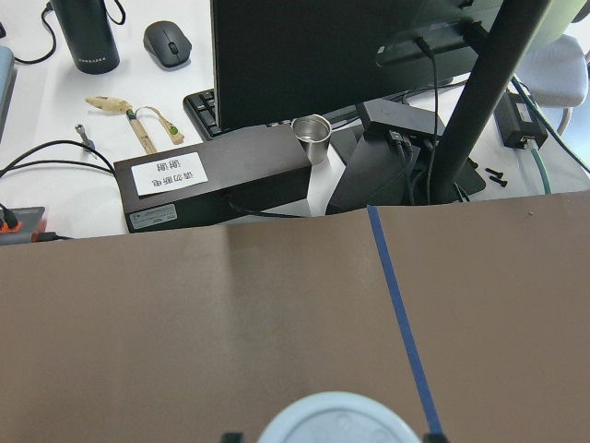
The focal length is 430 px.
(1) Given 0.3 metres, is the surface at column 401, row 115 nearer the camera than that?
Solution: no
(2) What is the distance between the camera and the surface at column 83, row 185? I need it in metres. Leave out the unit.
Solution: 0.569
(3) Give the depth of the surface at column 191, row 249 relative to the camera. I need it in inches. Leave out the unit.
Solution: 16.1
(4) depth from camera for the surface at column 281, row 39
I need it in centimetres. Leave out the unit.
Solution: 38.6
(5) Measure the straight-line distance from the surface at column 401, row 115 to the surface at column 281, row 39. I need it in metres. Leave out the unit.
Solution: 0.282
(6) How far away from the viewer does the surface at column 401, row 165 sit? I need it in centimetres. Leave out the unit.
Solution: 57.9
